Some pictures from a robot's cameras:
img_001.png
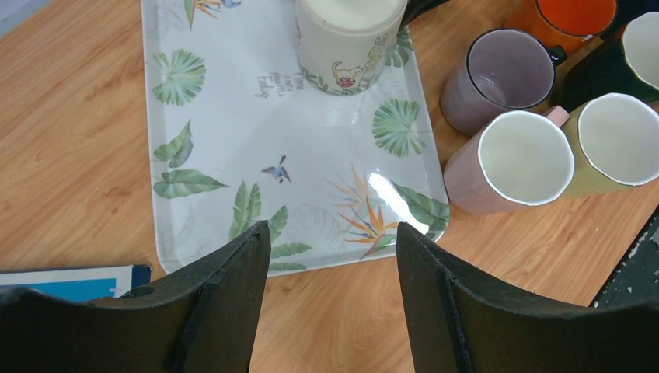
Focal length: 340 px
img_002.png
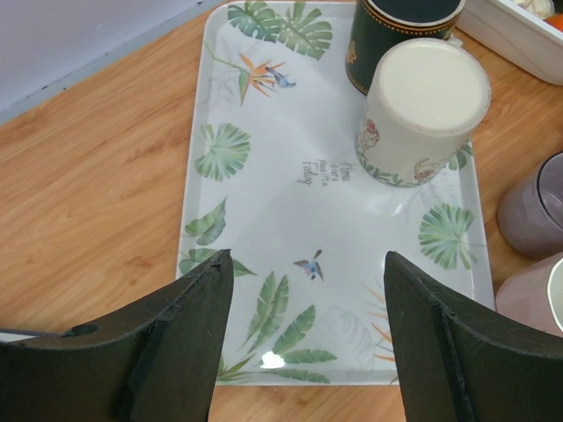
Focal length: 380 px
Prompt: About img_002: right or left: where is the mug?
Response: right

